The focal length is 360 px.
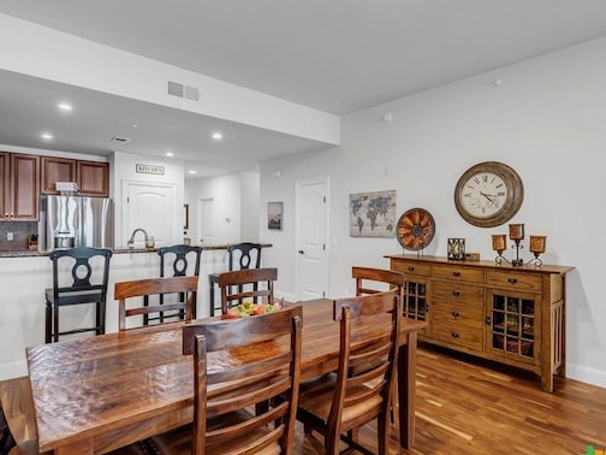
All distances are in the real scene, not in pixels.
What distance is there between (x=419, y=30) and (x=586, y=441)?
3101mm

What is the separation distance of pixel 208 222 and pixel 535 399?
781 centimetres

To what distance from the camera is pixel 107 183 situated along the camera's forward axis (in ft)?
20.8

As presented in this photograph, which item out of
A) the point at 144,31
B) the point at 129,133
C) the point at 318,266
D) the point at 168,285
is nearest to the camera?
the point at 168,285

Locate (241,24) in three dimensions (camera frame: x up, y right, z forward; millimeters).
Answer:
(1587, -485, 2834)

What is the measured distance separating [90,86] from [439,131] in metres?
3.53

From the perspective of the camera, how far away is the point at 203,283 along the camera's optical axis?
4.26 m

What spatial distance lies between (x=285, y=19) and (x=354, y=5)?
527 mm

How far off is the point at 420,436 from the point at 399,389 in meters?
0.41

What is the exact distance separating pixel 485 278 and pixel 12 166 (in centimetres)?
664

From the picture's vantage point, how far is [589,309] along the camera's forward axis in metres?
3.17

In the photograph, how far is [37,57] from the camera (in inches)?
110

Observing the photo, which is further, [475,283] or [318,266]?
[318,266]

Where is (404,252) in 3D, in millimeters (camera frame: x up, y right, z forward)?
(-302, 1246, 4489)

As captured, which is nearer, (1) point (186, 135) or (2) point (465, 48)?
(2) point (465, 48)

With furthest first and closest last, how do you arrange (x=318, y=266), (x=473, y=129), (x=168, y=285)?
1. (x=318, y=266)
2. (x=473, y=129)
3. (x=168, y=285)

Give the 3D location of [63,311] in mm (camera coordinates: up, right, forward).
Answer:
(-776, -2230, 3383)

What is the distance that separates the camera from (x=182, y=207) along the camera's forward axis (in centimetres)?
688

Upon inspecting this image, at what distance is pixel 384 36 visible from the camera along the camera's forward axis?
303 centimetres

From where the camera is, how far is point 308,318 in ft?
7.28

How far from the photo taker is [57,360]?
1500 mm

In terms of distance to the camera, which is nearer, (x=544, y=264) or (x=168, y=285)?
(x=168, y=285)

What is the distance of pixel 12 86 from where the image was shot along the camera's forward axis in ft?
9.83
